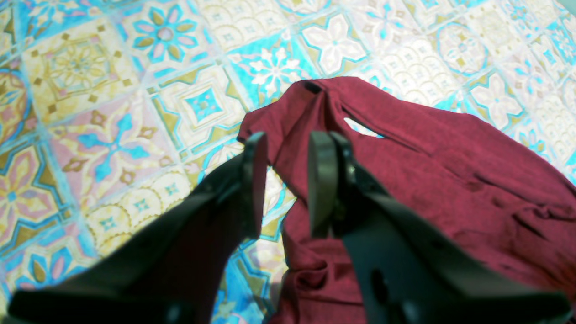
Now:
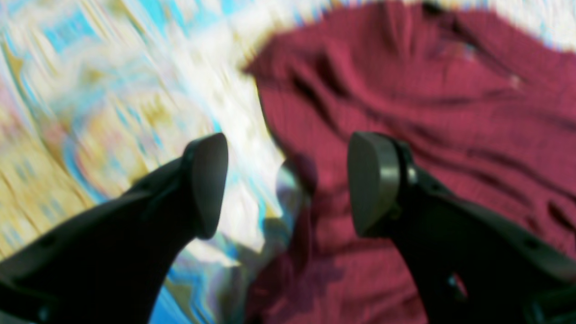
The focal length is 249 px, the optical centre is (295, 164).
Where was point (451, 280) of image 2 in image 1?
on the gripper
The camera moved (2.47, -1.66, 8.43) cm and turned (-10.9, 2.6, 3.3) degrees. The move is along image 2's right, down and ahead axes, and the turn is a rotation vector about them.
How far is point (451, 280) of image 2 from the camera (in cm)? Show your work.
Match in image 1: it moves with the camera, so can't triangulate
Depth by eye ≈ 6.7 cm
